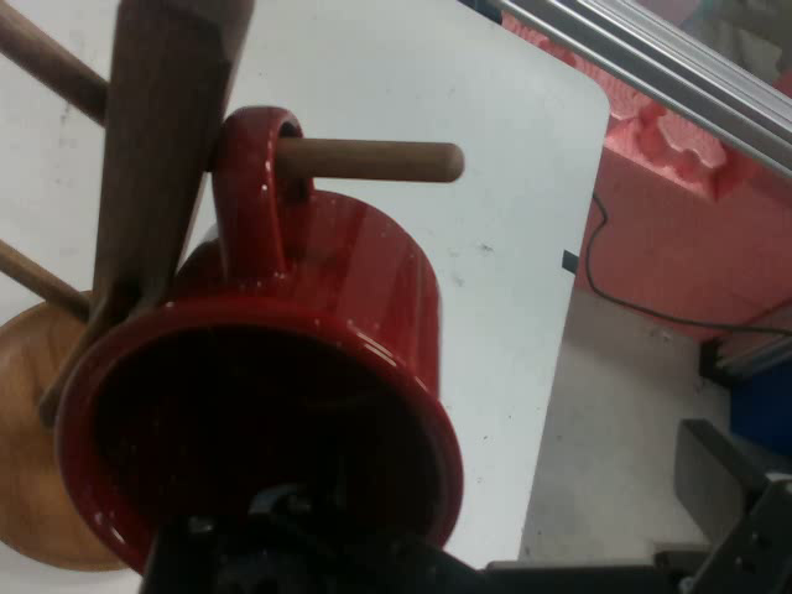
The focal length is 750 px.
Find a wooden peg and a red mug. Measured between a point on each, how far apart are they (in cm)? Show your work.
Wooden peg: pixel (383, 160), depth ≈ 16.9 cm
Red mug: pixel (323, 322), depth ≈ 15.8 cm
Offset across the image ≈ 3.8 cm
Depth offset = 16.9 - 15.8 = 1.1 cm
Total distance = √(offset across the image² + depth offset²) = √(3.8² + 1.1²) = 4.0 cm
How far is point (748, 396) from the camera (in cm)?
133.8
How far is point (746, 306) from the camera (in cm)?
128.0
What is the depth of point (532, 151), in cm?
63.1
